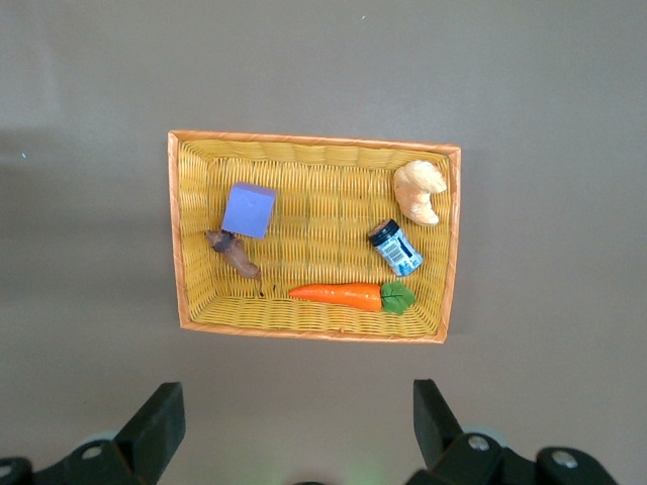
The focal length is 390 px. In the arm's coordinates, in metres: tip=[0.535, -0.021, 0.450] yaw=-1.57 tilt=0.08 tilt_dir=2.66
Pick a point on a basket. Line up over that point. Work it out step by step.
Basket: pixel (334, 182)
Going straight down, the gripper lands at: (327, 228)
Error right in the picture ≈ 0.011 m
Error up in the picture ≈ 0.070 m
Picture right, in the arm's axes = (cos(yaw), sin(yaw)) = (cos(-1.57), sin(-1.57)) = (0.001, -1.000)
Picture up, in the arm's axes = (-sin(yaw), cos(yaw)) = (1.000, 0.001)
Move = error right · picture right + error up · picture up = 0.011 · (0.001, -1.000) + 0.070 · (1.000, 0.001) = (0.070, -0.011) m
Target = tip + move = (0.535, -0.021) + (0.070, -0.011) = (0.605, -0.032) m
Distance to move = √(0.070² + (-0.011)²) = 0.071 m
Lined up to begin with (within 0.02 m)? 0.071 ≥ 0.02, so no
